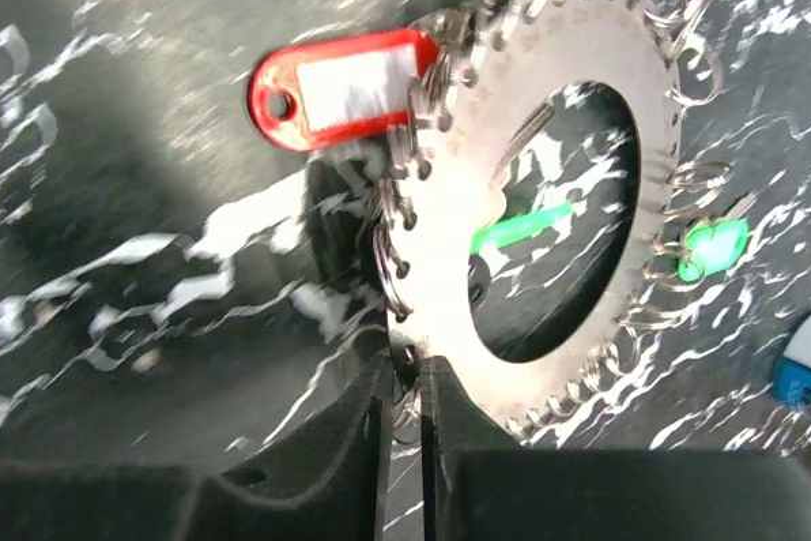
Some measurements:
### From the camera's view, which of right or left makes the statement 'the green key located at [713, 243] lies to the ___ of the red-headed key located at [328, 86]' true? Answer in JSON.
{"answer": "right"}

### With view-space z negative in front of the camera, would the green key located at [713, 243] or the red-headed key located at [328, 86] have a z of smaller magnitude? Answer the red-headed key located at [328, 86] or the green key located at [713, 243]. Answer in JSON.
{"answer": "the red-headed key"}

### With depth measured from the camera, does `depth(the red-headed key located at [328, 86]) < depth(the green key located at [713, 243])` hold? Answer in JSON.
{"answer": "yes"}

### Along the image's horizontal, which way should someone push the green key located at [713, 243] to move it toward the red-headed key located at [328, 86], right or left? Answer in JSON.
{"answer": "left"}

